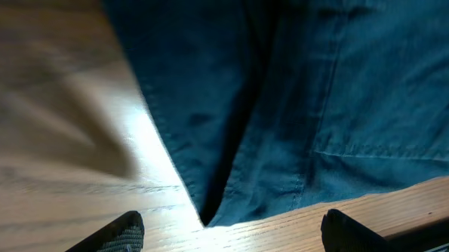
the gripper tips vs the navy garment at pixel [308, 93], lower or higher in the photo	Lower.
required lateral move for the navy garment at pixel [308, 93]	Right.
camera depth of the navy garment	4 inches.
